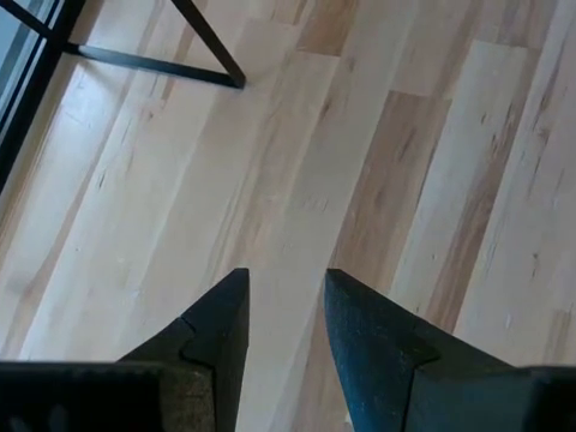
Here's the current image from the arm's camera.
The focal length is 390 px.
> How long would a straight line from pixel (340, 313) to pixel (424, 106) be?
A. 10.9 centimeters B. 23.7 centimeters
B.
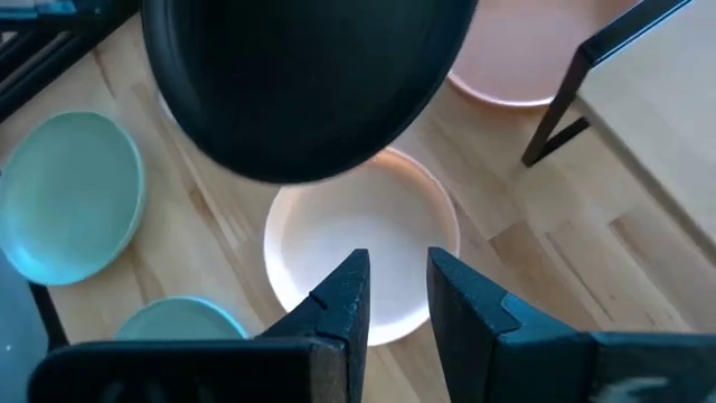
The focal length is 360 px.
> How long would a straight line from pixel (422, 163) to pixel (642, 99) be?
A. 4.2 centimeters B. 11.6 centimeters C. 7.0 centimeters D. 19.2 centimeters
D.
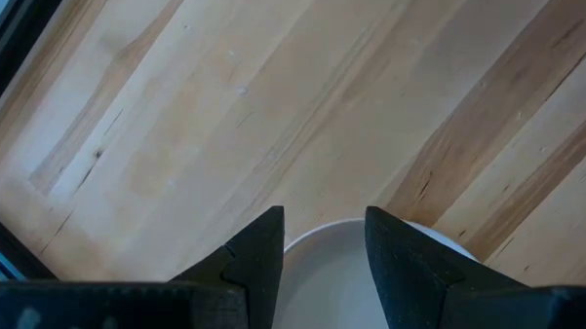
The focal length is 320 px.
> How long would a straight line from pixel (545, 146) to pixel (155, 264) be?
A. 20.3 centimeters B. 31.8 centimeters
B.
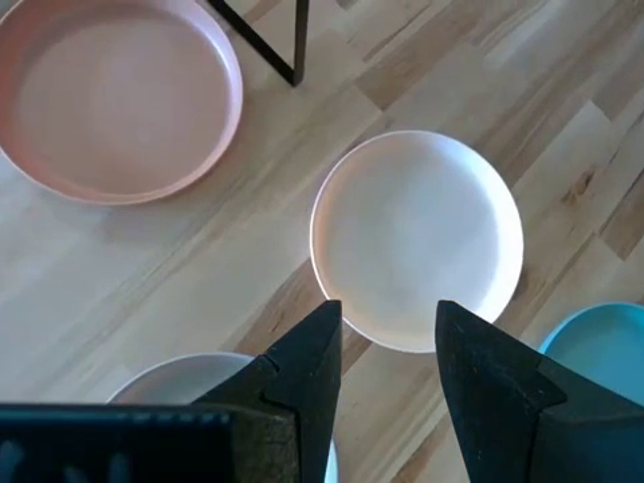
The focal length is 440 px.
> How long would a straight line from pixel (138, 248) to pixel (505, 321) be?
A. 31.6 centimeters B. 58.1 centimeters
A.
